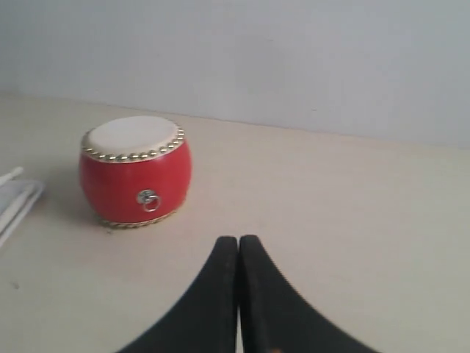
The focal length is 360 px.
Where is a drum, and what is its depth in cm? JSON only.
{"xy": [134, 157], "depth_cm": 39.6}
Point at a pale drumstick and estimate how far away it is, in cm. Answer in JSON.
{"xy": [18, 170], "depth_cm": 54.6}
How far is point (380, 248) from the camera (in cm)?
41.0
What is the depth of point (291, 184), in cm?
53.2
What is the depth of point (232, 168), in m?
0.57
